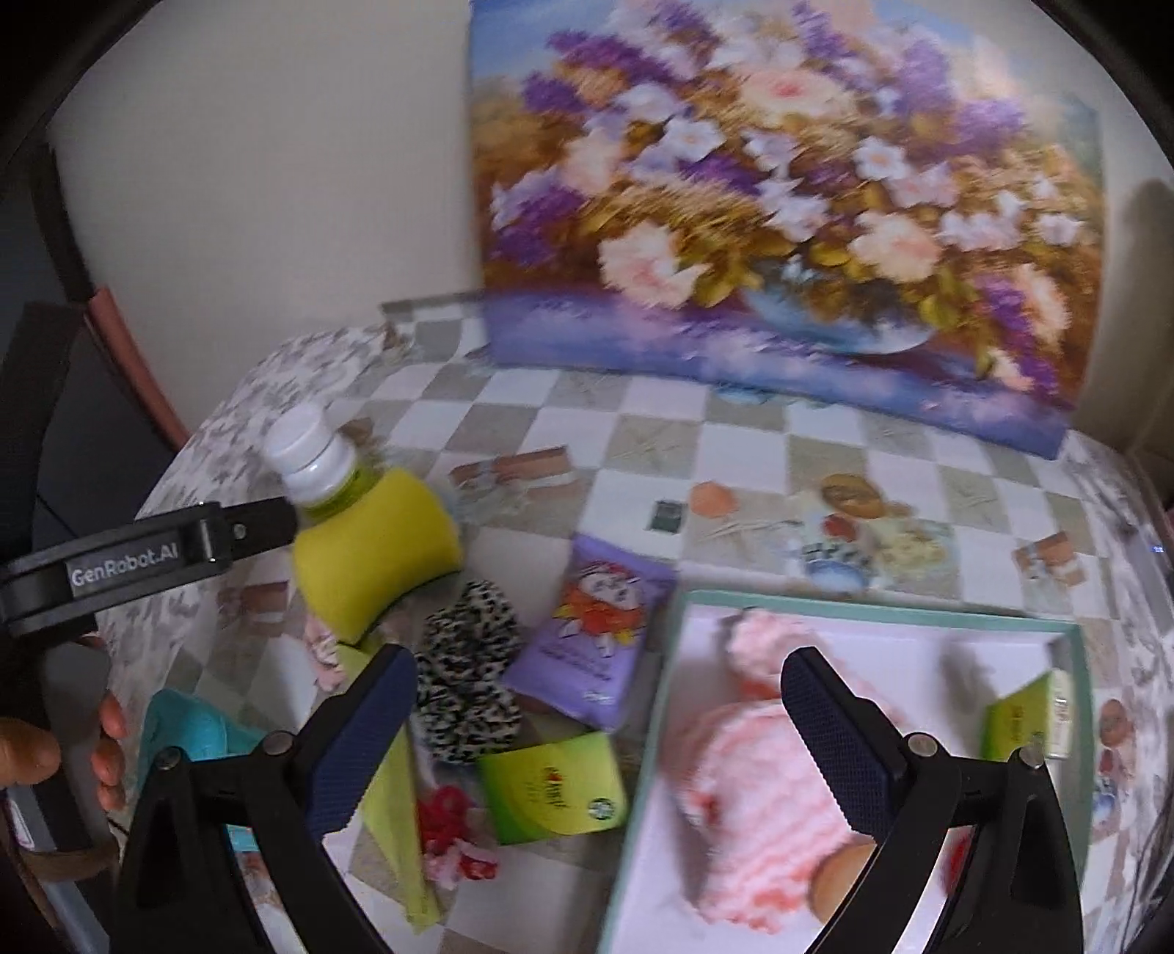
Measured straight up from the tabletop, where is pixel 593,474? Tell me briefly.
Its height is 0.0 cm.

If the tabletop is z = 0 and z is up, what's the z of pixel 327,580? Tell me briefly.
It's 6.0 cm up.

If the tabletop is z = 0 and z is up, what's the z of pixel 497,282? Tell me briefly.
Its height is 8.2 cm.

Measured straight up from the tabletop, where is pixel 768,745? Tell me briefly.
Its height is 4.8 cm.

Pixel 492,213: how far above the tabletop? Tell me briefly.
Its height is 14.5 cm.

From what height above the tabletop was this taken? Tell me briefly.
The camera is at 23.7 cm.

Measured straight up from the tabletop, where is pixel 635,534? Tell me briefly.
Its height is 0.0 cm.

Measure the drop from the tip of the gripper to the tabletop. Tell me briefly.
The tips are 11.2 cm up.

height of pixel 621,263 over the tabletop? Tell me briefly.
It's 9.5 cm up.

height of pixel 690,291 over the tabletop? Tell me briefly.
It's 7.6 cm up.

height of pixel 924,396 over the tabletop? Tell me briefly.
Its height is 2.4 cm.

